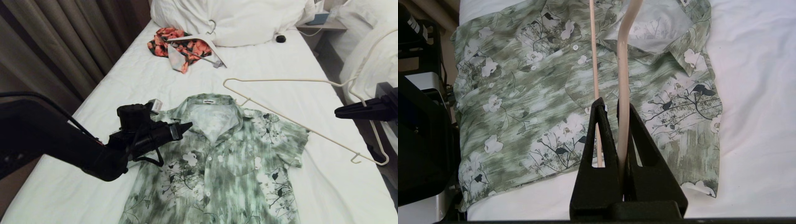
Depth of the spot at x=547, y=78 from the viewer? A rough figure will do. 42 cm
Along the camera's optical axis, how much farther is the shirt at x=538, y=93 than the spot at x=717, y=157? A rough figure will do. 12 cm
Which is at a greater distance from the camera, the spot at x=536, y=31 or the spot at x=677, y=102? The spot at x=536, y=31
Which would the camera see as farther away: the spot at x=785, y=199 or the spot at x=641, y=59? The spot at x=641, y=59
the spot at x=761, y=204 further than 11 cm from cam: Yep
